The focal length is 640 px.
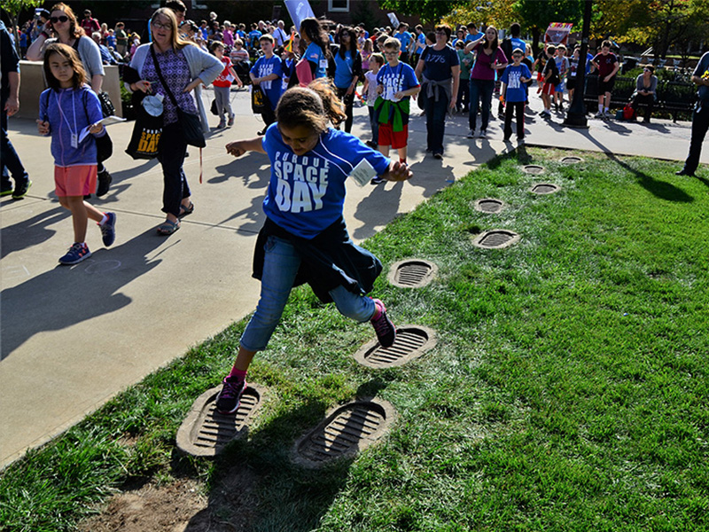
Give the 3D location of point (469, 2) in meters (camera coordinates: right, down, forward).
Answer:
(4.65, -10.68, 25.89)

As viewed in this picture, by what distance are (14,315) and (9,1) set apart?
46.6 ft

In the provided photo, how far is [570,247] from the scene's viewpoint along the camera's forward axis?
5.73 metres

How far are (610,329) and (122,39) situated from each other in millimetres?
23387

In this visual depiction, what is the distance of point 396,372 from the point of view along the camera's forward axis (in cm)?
377

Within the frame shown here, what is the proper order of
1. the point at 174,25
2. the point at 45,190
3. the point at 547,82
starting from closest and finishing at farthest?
1. the point at 174,25
2. the point at 45,190
3. the point at 547,82

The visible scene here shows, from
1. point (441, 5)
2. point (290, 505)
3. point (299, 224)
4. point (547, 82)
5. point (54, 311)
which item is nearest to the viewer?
point (290, 505)

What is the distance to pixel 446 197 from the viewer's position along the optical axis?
7.25 m

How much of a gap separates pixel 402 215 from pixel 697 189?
377 cm

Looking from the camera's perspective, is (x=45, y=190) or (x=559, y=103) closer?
(x=45, y=190)

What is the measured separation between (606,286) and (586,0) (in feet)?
27.5

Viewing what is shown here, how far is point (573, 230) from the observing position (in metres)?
6.18

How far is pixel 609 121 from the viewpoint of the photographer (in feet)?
45.5

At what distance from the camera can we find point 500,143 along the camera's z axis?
10.7 metres

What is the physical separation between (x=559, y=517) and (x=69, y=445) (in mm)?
2264

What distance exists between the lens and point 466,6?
28.6 m

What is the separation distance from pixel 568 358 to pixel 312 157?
200cm

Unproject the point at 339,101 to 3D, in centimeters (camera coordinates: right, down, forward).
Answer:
(-8, -90, 348)

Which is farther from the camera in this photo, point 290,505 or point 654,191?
point 654,191

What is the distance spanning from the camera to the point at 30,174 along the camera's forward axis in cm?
802

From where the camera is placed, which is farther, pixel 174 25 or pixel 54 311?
pixel 174 25

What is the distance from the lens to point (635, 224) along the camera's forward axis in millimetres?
6340

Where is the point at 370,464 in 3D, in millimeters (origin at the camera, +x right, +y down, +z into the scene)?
(73, 932, 3008)
